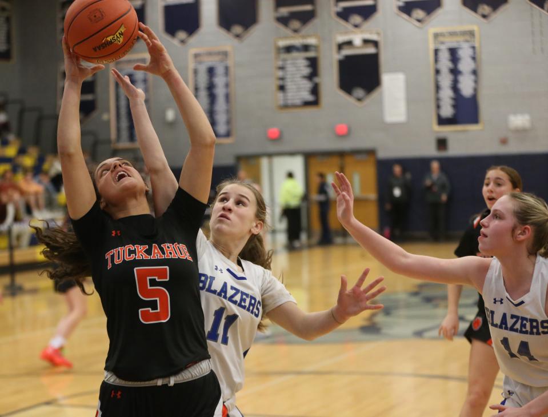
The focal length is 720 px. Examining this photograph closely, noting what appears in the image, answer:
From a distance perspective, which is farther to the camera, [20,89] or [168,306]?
[20,89]

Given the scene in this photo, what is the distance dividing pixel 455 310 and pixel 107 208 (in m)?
2.18

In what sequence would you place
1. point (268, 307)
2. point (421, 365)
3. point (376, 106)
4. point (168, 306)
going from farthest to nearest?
point (376, 106) → point (421, 365) → point (268, 307) → point (168, 306)

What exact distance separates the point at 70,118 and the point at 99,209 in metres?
0.30

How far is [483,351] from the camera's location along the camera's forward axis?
3.56 m

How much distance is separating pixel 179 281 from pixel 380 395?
3.08 meters

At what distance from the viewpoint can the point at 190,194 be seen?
7.97 ft

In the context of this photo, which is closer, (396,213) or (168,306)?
(168,306)

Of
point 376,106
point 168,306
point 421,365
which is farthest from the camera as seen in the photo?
point 376,106

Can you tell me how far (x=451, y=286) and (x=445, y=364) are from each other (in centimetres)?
201

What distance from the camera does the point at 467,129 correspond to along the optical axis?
14234 mm

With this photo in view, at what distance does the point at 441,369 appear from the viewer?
562 centimetres

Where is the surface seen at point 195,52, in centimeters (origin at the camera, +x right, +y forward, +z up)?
(-172, 1571, 341)

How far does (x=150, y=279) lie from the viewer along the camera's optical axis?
7.31ft

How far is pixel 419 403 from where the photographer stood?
4742mm

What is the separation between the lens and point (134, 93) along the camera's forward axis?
8.79 ft

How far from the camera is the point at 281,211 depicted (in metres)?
15.9

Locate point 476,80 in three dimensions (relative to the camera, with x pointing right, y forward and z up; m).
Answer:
(3.62, 12.84, 2.29)

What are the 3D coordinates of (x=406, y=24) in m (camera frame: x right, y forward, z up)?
(2.48, 13.52, 3.46)

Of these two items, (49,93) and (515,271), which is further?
(49,93)

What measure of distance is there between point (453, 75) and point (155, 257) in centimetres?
1157

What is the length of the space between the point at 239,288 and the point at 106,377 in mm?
596

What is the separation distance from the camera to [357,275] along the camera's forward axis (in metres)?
10.4
